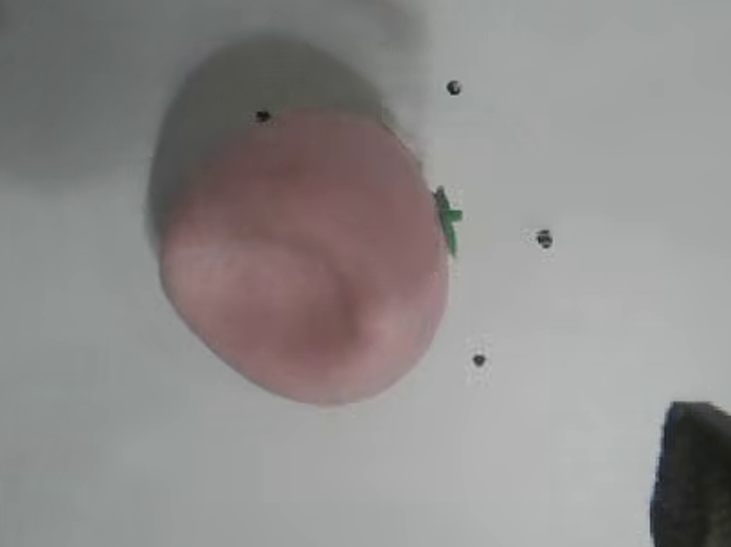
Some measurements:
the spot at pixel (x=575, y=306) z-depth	240mm
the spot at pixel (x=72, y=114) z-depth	229mm
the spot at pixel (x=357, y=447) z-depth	243mm
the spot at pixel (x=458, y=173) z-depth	235mm
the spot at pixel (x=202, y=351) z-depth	238mm
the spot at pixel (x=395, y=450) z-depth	243mm
